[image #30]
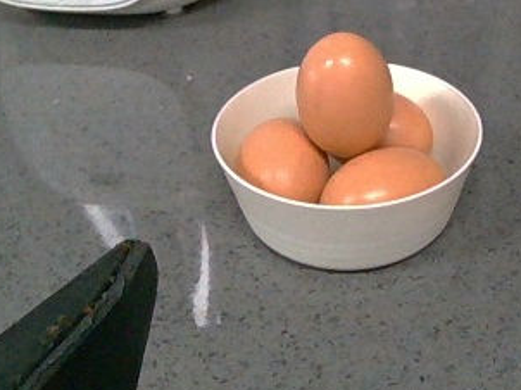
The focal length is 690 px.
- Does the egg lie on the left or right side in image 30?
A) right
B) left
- A)
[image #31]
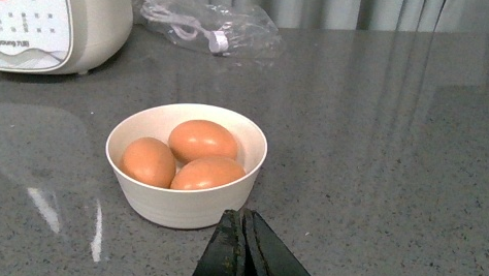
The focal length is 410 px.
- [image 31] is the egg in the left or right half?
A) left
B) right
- A)
